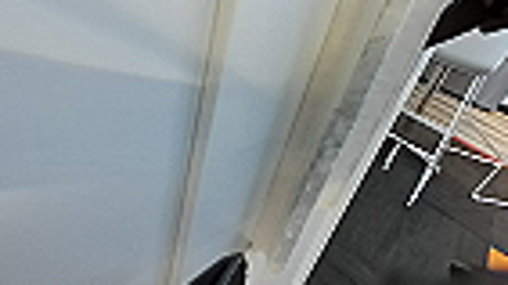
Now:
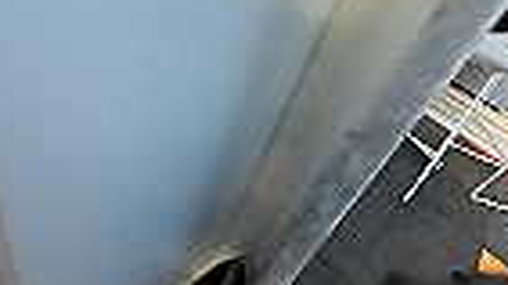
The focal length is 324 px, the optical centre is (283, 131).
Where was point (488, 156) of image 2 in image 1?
[484, 156]
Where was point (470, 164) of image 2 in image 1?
[467, 165]
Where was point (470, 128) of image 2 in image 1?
[463, 130]
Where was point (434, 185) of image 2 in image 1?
[435, 189]
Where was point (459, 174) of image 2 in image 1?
[459, 177]
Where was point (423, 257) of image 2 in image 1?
[432, 259]
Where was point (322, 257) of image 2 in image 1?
[334, 268]
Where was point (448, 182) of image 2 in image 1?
[449, 185]
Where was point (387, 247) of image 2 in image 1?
[396, 252]
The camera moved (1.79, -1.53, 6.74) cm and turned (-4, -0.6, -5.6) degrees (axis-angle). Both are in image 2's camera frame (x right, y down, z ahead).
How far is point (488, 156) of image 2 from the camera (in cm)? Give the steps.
Match in image 1: (484, 156)
Lens distortion: small
With the camera's turn undone = (484, 156) rotated by (4, 0.6, 5.6) degrees = (485, 153)
Shift in x = 485 − 488 = -3 px, too small to triangulate
Estimated depth ≈ 242.0 cm
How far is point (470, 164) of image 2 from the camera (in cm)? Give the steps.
Match in image 1: (467, 165)
Lens distortion: small
With the camera's turn undone = (467, 165) rotated by (4, 0.6, 5.6) degrees = (467, 160)
Shift in y = 160 − 164 = -4 px, too small to triangulate
Estimated depth ≈ 226.4 cm
